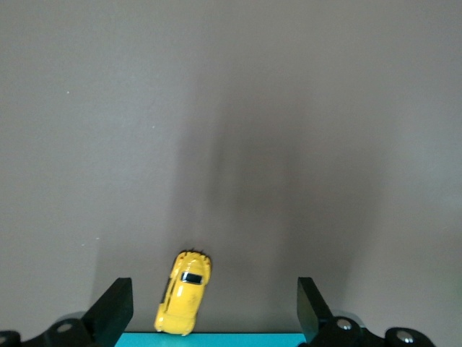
- Not the length, the width: how wide is the yellow beetle car? I need it in inches. Roughly is fine.
- roughly 2 inches
- Where along the depth axis is the yellow beetle car, counting from the camera? I need it in inches. Roughly is fine.
- Roughly 13 inches.
- Give me the longest visible dimension of the yellow beetle car. I need it in inches. Roughly is fine.
- My estimate is 4 inches.
